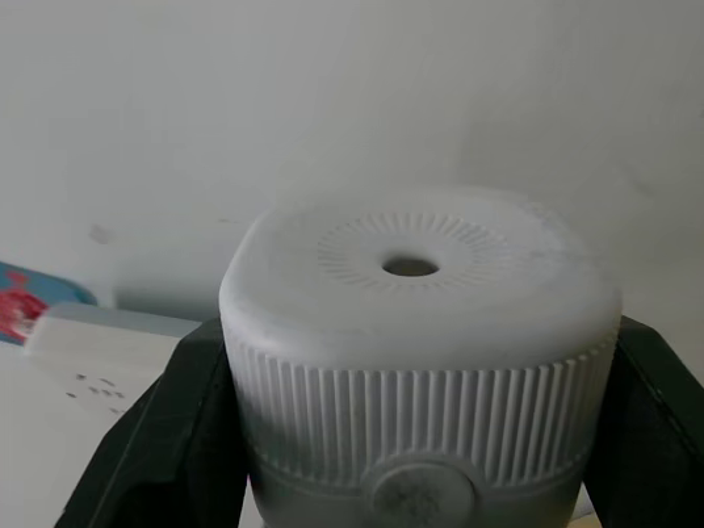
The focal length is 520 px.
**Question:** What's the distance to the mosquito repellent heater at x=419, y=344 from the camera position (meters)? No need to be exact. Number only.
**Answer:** 0.06

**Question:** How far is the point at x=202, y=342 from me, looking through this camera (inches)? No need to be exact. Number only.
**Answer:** 3

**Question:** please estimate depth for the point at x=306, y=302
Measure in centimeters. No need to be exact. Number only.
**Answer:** 6

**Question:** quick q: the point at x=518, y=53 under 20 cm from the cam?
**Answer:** Yes.

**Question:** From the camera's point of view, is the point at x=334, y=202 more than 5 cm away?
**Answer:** Yes.

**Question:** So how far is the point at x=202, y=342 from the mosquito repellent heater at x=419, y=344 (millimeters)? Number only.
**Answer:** 36

